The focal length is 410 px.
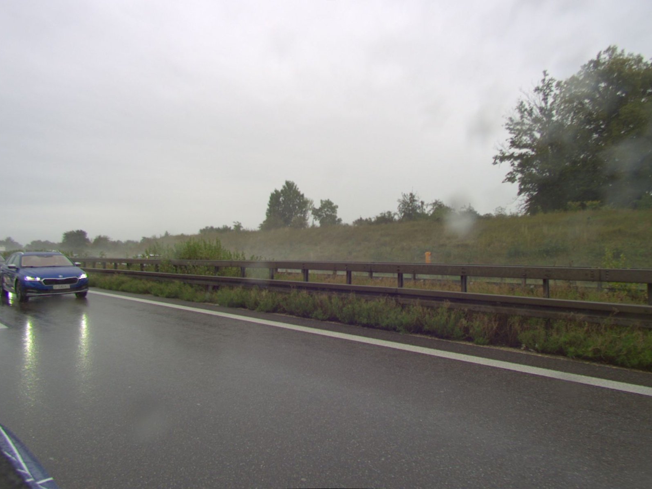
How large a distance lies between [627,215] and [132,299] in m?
34.1

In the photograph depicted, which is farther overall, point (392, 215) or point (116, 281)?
point (392, 215)

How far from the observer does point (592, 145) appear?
4499 cm

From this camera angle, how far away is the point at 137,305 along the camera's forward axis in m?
11.6

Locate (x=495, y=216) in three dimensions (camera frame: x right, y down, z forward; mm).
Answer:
(16353, -2566, 38933)

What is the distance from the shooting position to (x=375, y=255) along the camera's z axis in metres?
37.9

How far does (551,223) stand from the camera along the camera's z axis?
33307 mm

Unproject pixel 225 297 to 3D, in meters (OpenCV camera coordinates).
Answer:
(-2.66, 1.37, 10.84)

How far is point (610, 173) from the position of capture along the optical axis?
141 ft

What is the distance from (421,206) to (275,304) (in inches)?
2736

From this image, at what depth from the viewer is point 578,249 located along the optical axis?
1100 inches

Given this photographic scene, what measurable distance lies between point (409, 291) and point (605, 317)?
3024 mm

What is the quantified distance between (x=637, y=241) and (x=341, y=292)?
1053 inches

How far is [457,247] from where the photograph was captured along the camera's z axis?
113 feet

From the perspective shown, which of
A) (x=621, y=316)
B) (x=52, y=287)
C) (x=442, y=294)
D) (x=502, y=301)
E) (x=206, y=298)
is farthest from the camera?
(x=52, y=287)

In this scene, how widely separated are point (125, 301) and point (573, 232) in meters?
30.5

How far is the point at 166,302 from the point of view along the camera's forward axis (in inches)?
485

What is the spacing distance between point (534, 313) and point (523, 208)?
1735 inches

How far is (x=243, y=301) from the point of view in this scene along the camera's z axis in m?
10.6

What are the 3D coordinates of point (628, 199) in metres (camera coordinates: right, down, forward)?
(29.93, -4.37, 39.60)

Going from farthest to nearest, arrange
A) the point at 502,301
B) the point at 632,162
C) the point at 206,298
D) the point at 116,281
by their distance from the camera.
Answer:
the point at 632,162
the point at 116,281
the point at 206,298
the point at 502,301

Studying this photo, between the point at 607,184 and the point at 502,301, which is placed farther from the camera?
the point at 607,184

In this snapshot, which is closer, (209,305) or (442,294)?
(442,294)
